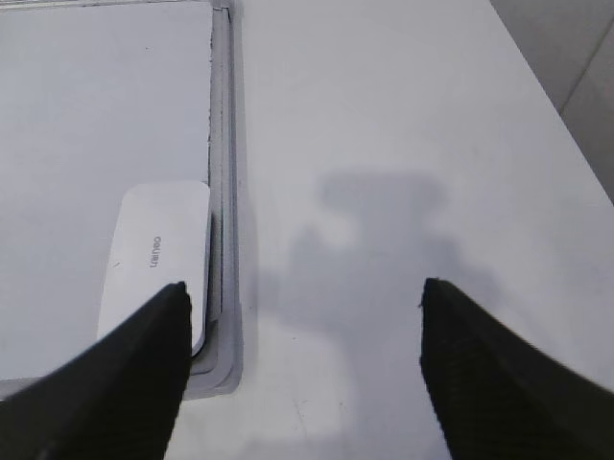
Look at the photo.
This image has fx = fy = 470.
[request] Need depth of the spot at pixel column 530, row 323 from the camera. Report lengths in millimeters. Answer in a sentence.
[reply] The spot at pixel column 530, row 323 sits 323 mm from the camera.
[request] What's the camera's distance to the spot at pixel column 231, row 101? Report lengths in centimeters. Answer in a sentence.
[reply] The distance between the lens and the spot at pixel column 231, row 101 is 44.4 cm.
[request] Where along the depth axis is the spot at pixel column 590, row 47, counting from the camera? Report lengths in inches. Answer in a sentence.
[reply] From the lens, the spot at pixel column 590, row 47 is about 28.1 in away.
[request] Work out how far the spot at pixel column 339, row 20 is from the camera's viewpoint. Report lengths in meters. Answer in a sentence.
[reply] The camera is separated from the spot at pixel column 339, row 20 by 0.527 m.
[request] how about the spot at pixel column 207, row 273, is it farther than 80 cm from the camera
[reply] no
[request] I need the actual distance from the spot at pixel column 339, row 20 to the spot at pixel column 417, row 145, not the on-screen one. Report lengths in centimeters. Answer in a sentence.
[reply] The spot at pixel column 339, row 20 and the spot at pixel column 417, row 145 are 19.9 cm apart.
